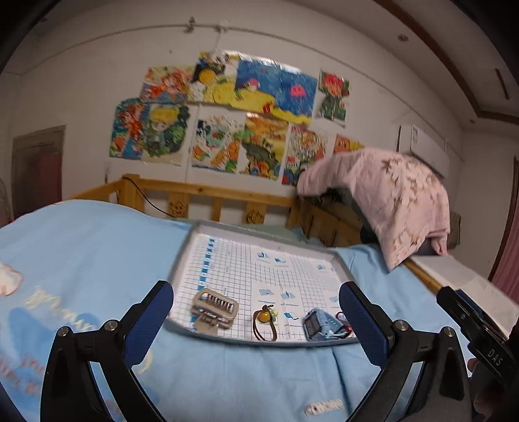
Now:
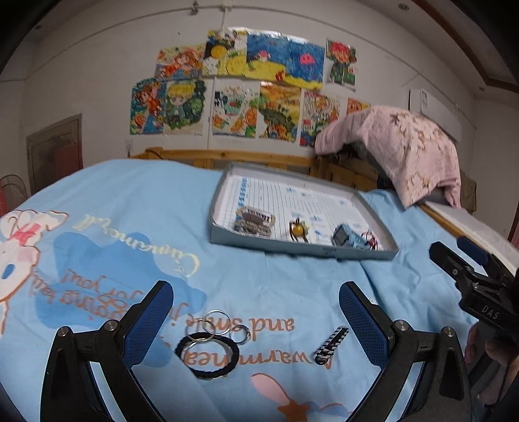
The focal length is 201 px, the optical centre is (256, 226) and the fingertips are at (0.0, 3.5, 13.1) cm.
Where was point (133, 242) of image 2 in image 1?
[85, 325]
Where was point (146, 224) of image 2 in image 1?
[97, 303]
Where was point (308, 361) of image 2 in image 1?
out of view
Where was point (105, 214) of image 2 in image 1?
[56, 287]
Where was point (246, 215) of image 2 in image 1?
[205, 303]
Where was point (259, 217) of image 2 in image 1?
[220, 305]
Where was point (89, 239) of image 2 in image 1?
[38, 322]
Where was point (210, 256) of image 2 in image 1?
[164, 350]
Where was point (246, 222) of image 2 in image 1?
[204, 312]
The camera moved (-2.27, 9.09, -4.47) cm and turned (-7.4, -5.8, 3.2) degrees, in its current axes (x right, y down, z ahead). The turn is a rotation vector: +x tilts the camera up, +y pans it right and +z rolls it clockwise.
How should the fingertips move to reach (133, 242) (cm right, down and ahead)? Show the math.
Same point in image 1: (85, 325)
Lens distortion: too large to triangulate
Estimated depth ≈ 23.2 cm
Right of the camera ≈ -16.5 cm
Down from the camera ≈ 2.1 cm
From the fingertips = (right, down, depth) - fingertips = (-16.5, 2.1, 23.2) - (0.0, 3.5, 13.1) = (-16.5, -1.4, 10.1) cm
Between the fingers? no
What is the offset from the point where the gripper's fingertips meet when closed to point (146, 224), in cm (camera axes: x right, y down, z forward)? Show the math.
Same point in image 1: (97, 303)
Lens distortion: too large to triangulate
Estimated depth ≈ 26.7 cm
Right of the camera ≈ -16.4 cm
Down from the camera ≈ -0.4 cm
From the fingertips = (right, down, depth) - fingertips = (-16.4, -0.4, 26.7) - (0.0, 3.5, 13.1) = (-16.4, -3.9, 13.6) cm
Between the fingers? no
